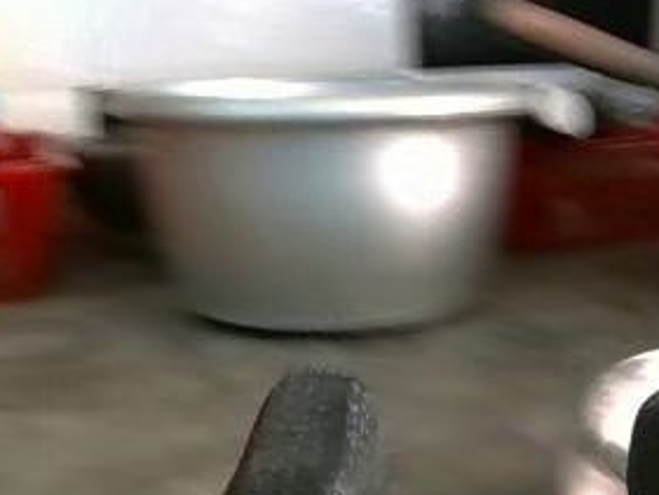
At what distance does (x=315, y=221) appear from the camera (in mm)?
472

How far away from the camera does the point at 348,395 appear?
0.317ft

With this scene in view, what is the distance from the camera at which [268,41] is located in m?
0.842

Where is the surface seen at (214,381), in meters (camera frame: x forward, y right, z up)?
(0.450, -0.053, -0.063)

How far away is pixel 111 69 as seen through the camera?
2.672 feet

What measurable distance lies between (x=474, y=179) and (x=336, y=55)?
0.394m

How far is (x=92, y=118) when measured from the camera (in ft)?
2.679

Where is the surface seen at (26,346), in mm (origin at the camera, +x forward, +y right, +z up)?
(520, -159, -53)

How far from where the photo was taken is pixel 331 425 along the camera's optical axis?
8.8 cm

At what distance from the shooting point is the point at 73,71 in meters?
0.807

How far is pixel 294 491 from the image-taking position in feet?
0.242

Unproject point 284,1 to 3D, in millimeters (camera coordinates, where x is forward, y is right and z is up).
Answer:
(841, -35, 208)

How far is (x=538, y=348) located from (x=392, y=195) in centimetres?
10.5

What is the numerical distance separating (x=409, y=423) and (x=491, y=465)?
0.053m

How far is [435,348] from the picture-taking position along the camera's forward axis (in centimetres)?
47.8

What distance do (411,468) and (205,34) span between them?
22.28 inches
